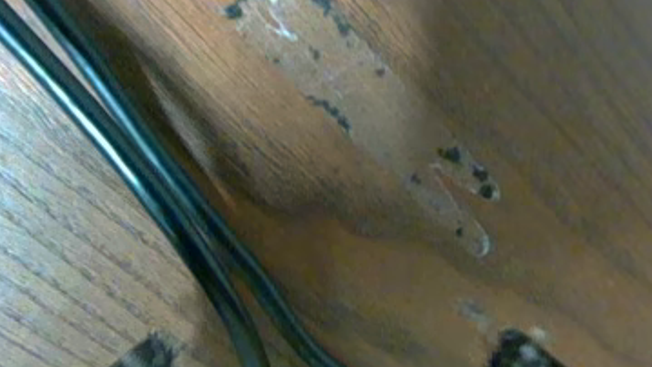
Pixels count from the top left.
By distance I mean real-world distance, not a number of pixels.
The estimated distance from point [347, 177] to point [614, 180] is 6.9 cm.
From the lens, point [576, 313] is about 14.8 cm away.
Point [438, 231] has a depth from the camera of 13.0 cm.
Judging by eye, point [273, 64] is 11.0 cm from the camera.
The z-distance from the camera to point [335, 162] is 11.9 cm.
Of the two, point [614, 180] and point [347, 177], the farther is point [614, 180].
